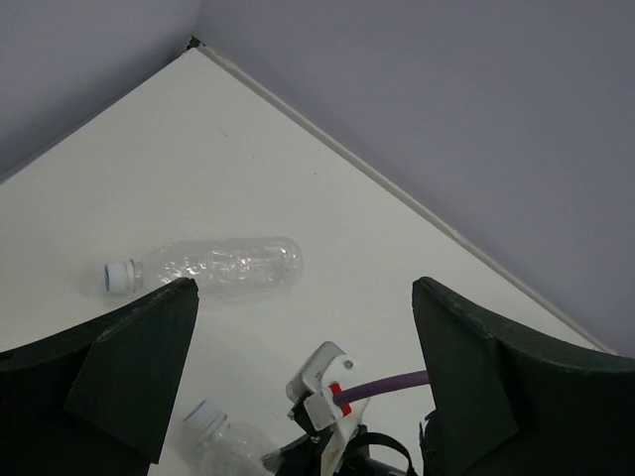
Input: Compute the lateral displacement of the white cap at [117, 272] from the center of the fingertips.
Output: Roughly 18.0 cm left.
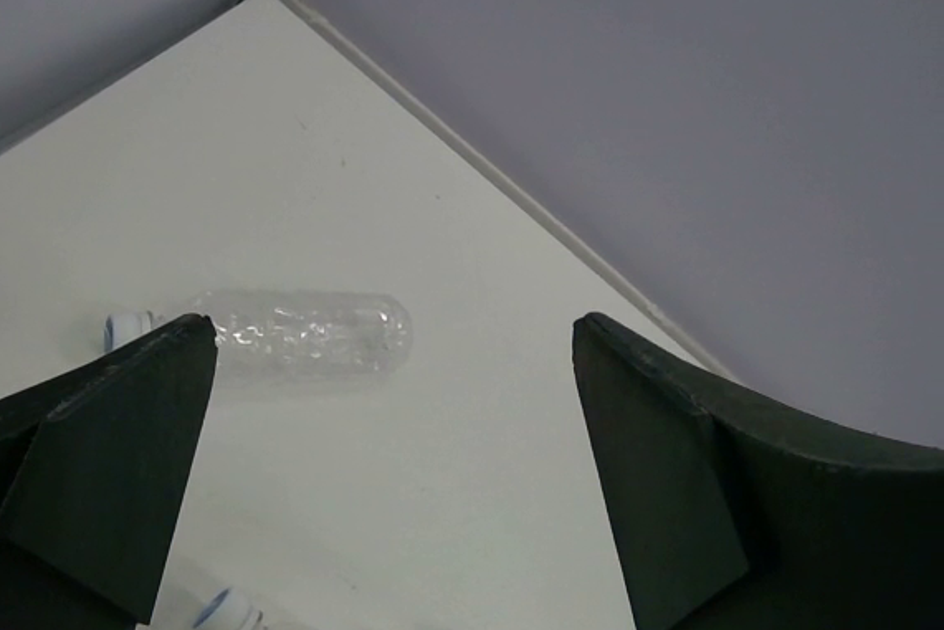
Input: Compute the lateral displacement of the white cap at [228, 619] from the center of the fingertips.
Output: Roughly 9.8 cm left.
